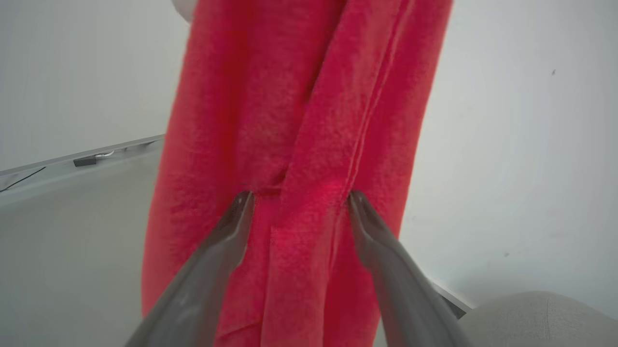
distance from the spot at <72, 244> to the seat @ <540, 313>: 97.5 cm.
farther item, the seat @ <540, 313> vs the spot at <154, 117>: The spot at <154, 117>.
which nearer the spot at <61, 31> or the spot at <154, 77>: The spot at <61, 31>.
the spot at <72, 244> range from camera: 55.3 cm.
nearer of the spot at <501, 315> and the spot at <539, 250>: The spot at <501, 315>.
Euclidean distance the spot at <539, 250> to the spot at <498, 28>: 43.7 cm.
